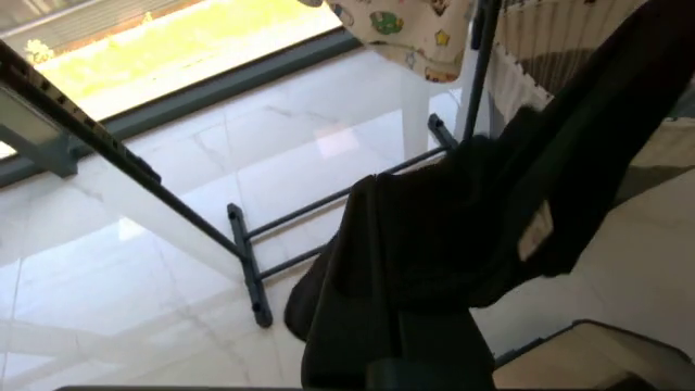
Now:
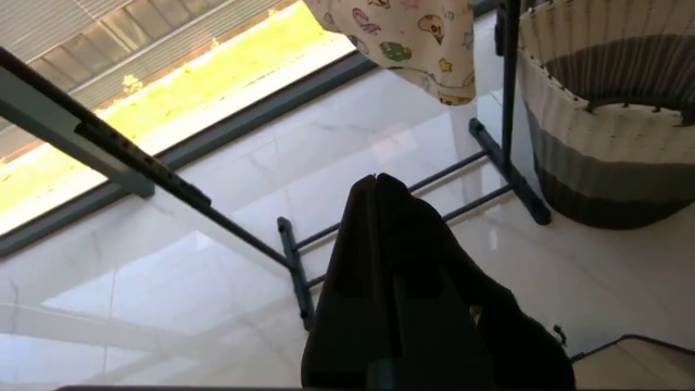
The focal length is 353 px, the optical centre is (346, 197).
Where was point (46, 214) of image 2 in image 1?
out of view
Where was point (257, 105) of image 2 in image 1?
[206, 84]
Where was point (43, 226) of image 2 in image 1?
out of view
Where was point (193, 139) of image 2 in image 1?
[128, 114]
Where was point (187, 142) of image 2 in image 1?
[120, 117]
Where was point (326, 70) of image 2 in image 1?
[283, 53]
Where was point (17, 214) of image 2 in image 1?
out of view
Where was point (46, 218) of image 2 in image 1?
out of view
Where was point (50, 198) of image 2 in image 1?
out of view
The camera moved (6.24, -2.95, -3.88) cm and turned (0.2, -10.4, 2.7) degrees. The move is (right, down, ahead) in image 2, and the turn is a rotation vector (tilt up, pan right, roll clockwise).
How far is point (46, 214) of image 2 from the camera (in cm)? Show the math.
Match in image 1: out of view, so can't triangulate
Estimated depth ≈ 155.5 cm
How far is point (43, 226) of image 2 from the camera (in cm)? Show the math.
Match in image 1: out of view, so can't triangulate
Estimated depth ≈ 154.1 cm
